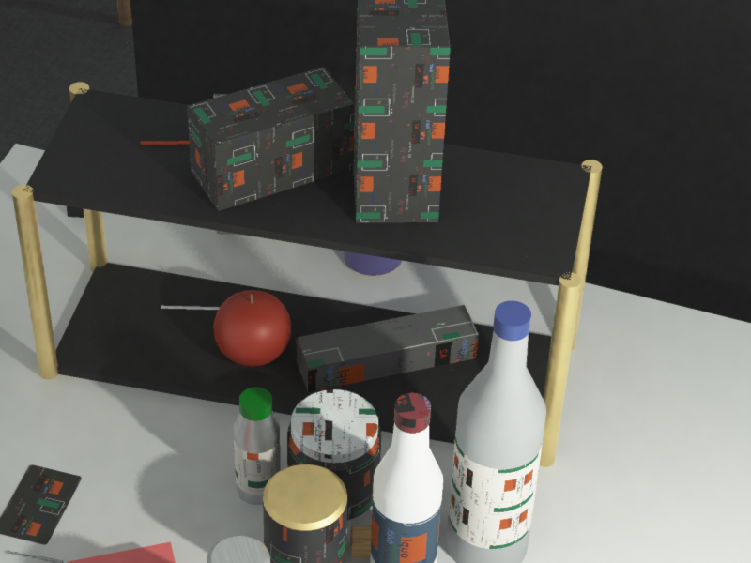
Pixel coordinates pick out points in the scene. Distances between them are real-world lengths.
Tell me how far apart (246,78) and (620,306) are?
2.263ft

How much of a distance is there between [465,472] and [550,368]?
0.15 metres

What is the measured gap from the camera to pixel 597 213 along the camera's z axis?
2291mm

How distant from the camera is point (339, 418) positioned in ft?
5.33

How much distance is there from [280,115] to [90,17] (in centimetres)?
177.9

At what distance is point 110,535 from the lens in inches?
64.69

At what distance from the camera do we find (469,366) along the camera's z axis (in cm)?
180.0

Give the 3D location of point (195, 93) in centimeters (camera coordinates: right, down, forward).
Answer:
(-24.2, -25.4, 238.0)

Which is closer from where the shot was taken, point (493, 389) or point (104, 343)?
point (493, 389)

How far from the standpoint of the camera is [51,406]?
69.19 inches

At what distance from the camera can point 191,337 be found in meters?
1.82

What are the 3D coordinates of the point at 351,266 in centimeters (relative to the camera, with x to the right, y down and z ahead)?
(-2.6, -1.6, 190.4)

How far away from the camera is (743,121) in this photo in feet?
6.96

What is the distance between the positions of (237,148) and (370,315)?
338 millimetres

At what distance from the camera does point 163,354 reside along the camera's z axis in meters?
1.80

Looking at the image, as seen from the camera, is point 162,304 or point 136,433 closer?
point 136,433

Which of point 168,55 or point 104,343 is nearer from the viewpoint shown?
point 104,343
